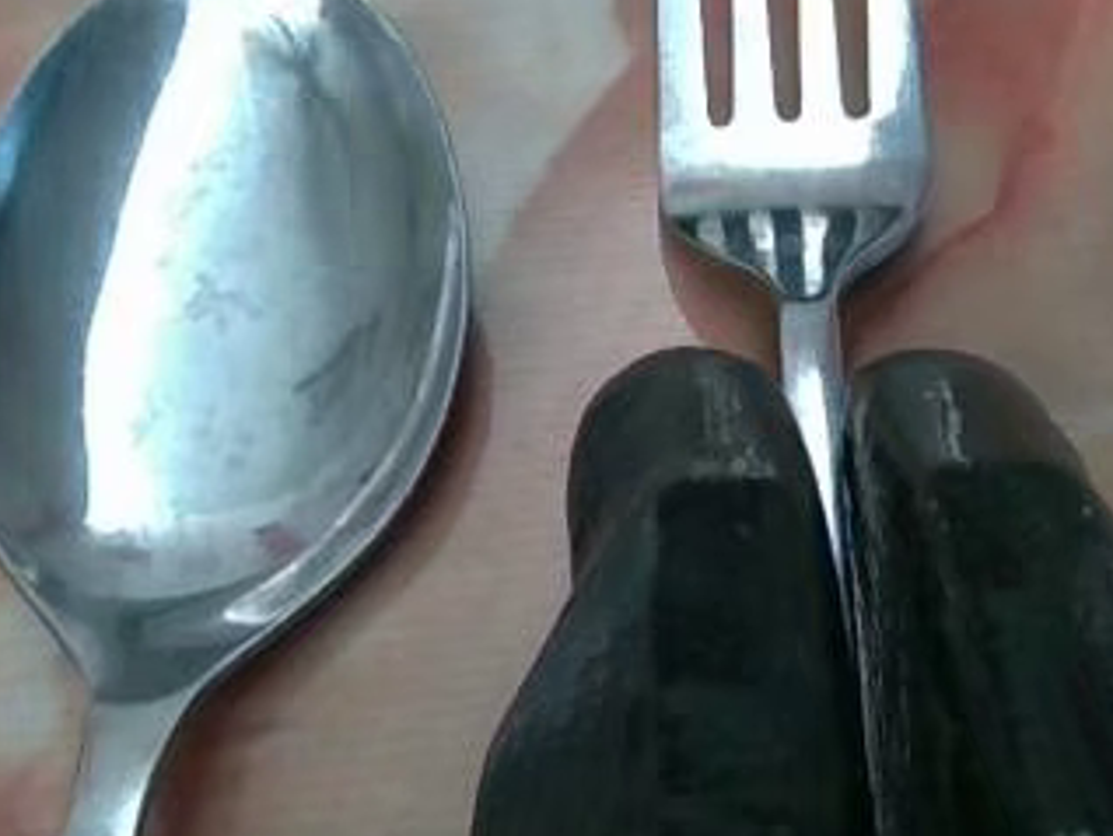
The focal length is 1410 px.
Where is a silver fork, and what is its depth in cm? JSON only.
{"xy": [806, 197], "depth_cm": 12.7}
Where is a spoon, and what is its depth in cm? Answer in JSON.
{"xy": [204, 295], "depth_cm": 10.8}
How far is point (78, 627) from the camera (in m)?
0.101
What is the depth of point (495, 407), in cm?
11.4
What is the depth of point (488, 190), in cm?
12.8
